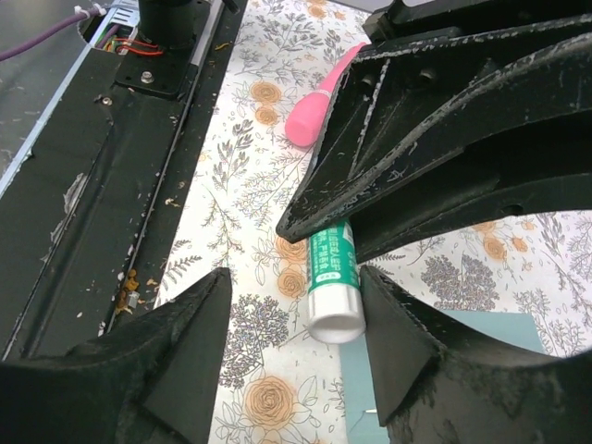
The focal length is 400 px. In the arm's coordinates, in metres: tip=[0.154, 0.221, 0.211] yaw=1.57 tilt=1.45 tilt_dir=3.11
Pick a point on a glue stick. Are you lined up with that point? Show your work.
Glue stick: at (337, 323)
Spot straight below the gripper: (234, 385)
Offset right in the picture ≈ 0.012 m
Offset up in the picture ≈ -0.021 m (measured parallel to the ground, though from here the point appears above the landing spot)
Picture right, in the arm's axes = (cos(yaw), sin(yaw)) = (cos(1.57), sin(1.57)) = (0.001, 1.000)
Picture up, in the arm's axes = (-sin(yaw), cos(yaw)) = (-1.000, 0.001)
Move = offset right × picture right + offset up × picture up = 0.012 × (0.001, 1.000) + (-0.021) × (-1.000, 0.001) = (0.021, 0.012) m
Target = tip + move = (0.154, 0.221) + (0.021, 0.012) = (0.175, 0.233) m
Length of the move = √(0.021² + 0.012²) = 0.024 m
Lined up (within 0.02 m)? 0.024 ≥ 0.02, so no
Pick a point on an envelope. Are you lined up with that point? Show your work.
Envelope: at (511, 327)
Spot straight below the gripper: (234, 385)
Offset right in the picture ≈ 0.280 m
Offset up in the picture ≈ 0.068 m
Picture right, in the arm's axes = (cos(yaw), sin(yaw)) = (cos(1.57), sin(1.57)) = (0.001, 1.000)
Picture up, in the arm's axes = (-sin(yaw), cos(yaw)) = (-1.000, 0.001)
Move = offset right × picture right + offset up × picture up = 0.280 × (0.001, 1.000) + 0.068 × (-1.000, 0.001) = (-0.068, 0.280) m
Target = tip + move = (0.154, 0.221) + (-0.068, 0.280) = (0.086, 0.501) m
Length of the move = √((-0.068)² + 0.280²) = 0.288 m
Lined up (within 0.02 m)? 0.288 ≥ 0.02, so no
